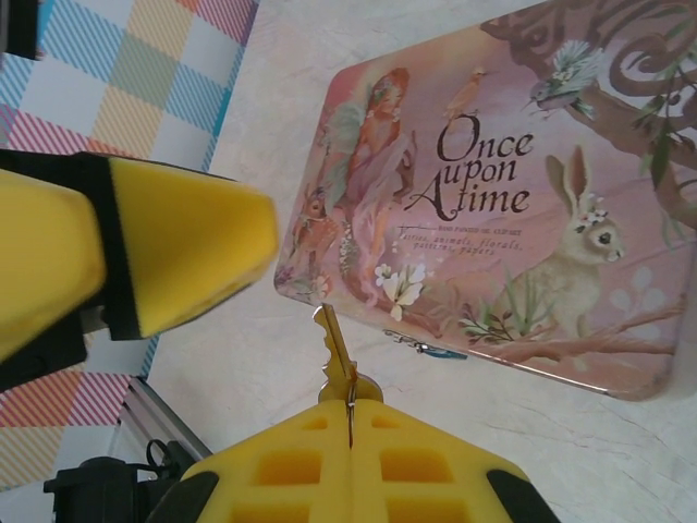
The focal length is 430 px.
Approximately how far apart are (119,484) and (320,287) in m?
0.303

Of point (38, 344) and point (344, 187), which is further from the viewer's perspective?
point (344, 187)

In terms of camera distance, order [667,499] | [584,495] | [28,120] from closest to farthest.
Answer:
[667,499] → [584,495] → [28,120]

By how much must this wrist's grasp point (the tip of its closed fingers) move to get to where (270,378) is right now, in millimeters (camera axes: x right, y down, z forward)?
(-77, 84, 349)

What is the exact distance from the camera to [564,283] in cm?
17.3

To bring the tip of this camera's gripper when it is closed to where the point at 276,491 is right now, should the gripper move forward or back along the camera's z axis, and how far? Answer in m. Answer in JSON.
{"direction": "back", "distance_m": 0.033}

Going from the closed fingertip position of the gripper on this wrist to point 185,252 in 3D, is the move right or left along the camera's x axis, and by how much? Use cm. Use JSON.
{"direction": "left", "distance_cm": 4.5}

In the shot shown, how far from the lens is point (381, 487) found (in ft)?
0.198

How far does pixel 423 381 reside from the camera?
0.310 metres

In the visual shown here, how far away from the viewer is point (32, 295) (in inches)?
2.38

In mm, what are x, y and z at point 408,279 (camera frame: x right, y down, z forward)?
(36, 9, 232)

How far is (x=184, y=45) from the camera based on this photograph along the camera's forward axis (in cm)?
71.7

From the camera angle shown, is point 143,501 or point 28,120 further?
point 28,120

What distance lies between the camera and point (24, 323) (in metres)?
0.061

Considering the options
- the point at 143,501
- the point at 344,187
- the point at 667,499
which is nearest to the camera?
the point at 667,499

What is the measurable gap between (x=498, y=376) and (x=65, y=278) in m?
0.260

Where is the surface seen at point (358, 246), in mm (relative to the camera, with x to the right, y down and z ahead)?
(10, -10, 266)

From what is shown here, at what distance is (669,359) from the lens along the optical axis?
14.3cm

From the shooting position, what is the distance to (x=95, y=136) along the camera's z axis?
0.644 meters

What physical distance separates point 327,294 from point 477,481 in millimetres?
217

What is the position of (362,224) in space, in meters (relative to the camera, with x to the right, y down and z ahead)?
(0.012, -0.024, 0.270)

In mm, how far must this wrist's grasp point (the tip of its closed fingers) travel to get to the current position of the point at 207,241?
61

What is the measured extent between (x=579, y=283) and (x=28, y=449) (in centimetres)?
77.7

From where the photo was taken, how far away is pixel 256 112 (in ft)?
2.029

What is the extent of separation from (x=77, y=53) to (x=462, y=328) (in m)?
0.695

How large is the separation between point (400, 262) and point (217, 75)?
670mm

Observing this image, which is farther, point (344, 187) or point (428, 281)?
point (344, 187)
